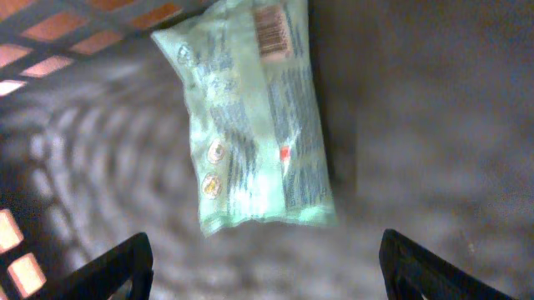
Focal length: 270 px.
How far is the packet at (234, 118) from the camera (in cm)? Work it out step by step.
Actual size ≈ 6.8 cm
Edges: (190, 124), (316, 107)
Size in the image = √((316 - 190)² + (124 - 107)²) = 127 px
Distance = focal length × actual size / size in the image = 270 × 6.8 / 127 = 14.5 cm
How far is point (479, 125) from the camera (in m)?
0.142
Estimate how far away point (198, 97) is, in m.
0.142
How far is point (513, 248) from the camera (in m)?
0.151
